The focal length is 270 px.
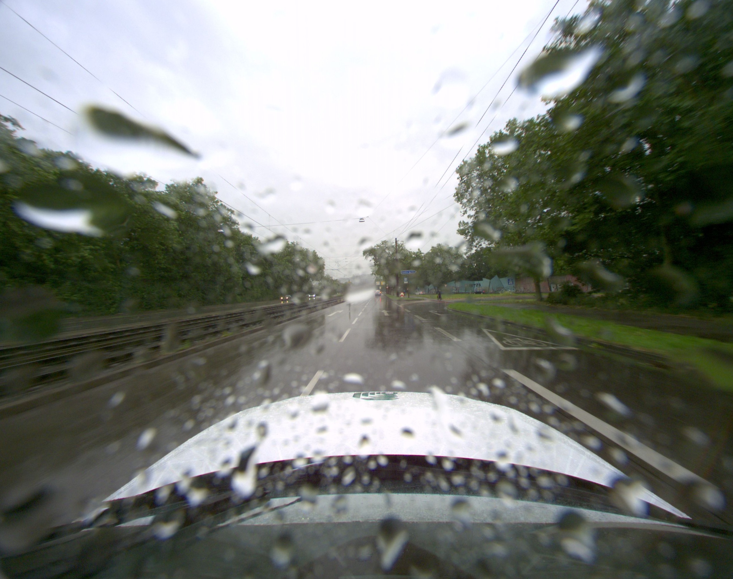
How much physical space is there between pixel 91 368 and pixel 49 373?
107 centimetres

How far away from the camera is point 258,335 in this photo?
9.68 metres

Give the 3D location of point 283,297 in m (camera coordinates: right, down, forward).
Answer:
(-25.70, 2.83, 79.75)

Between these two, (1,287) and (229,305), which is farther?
(229,305)

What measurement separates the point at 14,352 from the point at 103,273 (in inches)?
948

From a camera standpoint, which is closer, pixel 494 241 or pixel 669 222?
pixel 669 222

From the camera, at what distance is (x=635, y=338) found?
681cm

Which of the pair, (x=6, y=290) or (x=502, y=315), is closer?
(x=502, y=315)

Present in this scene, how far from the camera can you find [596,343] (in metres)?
7.31

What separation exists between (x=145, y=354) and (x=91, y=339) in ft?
22.6

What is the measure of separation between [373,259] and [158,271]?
135ft

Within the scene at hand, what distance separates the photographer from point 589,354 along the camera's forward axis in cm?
640

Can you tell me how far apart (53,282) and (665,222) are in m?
39.8

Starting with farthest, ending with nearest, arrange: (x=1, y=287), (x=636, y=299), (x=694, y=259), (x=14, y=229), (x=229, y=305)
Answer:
(x=229, y=305)
(x=14, y=229)
(x=1, y=287)
(x=636, y=299)
(x=694, y=259)

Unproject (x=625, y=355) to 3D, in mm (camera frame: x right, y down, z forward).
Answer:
(6097, 1605, 6575)

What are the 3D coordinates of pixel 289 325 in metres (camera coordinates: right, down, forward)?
(-3.78, 1.70, 12.56)

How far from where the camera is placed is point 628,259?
17.3m

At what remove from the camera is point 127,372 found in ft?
16.7

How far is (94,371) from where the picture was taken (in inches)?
187

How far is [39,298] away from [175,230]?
11.9 meters

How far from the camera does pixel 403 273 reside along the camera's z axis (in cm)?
4473

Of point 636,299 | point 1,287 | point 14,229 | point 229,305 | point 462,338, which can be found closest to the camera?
point 462,338

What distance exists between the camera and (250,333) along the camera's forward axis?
33.2ft
